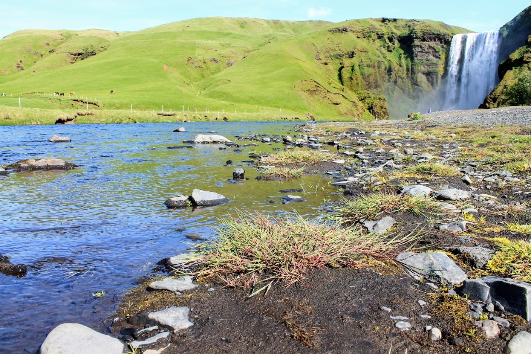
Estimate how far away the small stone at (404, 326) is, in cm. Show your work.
Opposite edges: (395, 325), (411, 325)
True size ≈ 16.3 cm
Size in the image = 411 - 395 = 16 px
Focal length ≈ 350 px
Distance = focal length · true size / size in the image = 350 · 16.3 / 16 = 356.6 cm
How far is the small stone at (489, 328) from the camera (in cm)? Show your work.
Opposite edges: (475, 325), (498, 325)
True size ≈ 20.5 cm
Size in the image = 498 - 475 = 23 px
Distance = focal length · true size / size in the image = 350 · 20.5 / 23 = 312.0 cm
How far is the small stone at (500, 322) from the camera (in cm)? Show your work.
Opposite edges: (491, 317), (510, 325)
True size ≈ 18.8 cm
Size in the image = √((510 - 491)² + (325 - 317)²) = 21 px
Distance = focal length · true size / size in the image = 350 · 18.8 / 21 = 313.3 cm
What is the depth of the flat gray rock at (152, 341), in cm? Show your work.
Opposite edges: (130, 345), (169, 333)
True size ≈ 39.2 cm
Size in the image = √((169 - 130)² + (345 - 333)²) = 41 px
Distance = focal length · true size / size in the image = 350 · 39.2 / 41 = 334.6 cm
